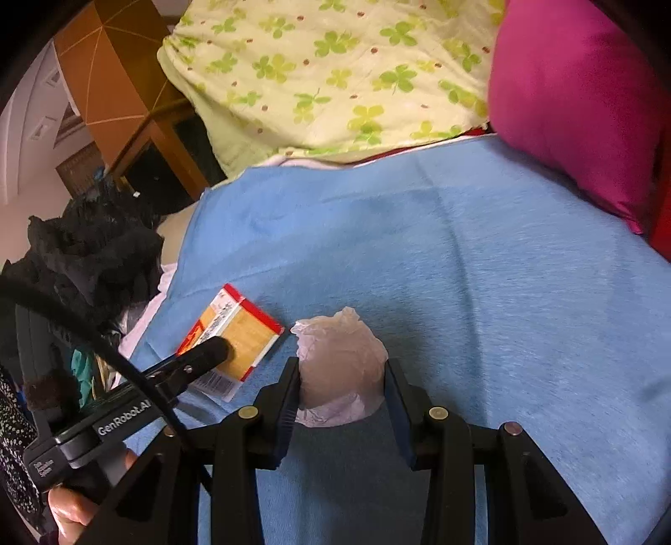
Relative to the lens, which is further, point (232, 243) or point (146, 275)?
point (146, 275)

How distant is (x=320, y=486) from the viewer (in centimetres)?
12.7

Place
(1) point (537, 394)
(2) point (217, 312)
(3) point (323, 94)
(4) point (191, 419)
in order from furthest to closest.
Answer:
(3) point (323, 94), (4) point (191, 419), (2) point (217, 312), (1) point (537, 394)

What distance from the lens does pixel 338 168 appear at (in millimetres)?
498

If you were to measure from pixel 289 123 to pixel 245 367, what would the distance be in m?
0.631

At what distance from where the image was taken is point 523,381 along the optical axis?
114 millimetres

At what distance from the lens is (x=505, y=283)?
0.161m

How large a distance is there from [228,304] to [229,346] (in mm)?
31

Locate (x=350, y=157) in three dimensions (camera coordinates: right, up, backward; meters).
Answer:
(0.024, 0.302, -0.508)

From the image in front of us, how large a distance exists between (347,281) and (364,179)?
25.0 centimetres

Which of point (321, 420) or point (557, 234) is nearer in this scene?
point (321, 420)

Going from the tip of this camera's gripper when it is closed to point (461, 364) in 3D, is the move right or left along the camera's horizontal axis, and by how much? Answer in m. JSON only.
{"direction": "right", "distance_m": 0.073}

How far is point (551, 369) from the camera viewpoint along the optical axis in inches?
4.29

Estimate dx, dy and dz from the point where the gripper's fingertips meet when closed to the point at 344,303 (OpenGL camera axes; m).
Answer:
(0.003, 0.030, -0.094)

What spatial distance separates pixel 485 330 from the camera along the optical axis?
0.146 meters

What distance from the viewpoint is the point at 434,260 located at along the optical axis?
0.207 metres

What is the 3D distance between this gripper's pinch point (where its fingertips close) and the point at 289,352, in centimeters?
9.2

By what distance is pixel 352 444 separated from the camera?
13.9 cm

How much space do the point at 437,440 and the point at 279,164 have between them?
0.551 metres

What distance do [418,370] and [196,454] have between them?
5.21 inches

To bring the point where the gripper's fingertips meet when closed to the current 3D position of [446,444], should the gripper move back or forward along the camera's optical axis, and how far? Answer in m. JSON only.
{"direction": "back", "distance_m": 0.067}

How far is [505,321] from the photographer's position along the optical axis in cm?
14.3

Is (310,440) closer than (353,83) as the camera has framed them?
Yes

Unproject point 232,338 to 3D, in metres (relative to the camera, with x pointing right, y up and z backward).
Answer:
(-0.077, -0.031, -0.173)

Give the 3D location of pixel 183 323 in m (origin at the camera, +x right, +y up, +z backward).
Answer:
(-0.234, -0.041, -0.334)

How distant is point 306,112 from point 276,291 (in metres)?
0.537

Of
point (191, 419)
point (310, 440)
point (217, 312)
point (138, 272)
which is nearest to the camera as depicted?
point (310, 440)
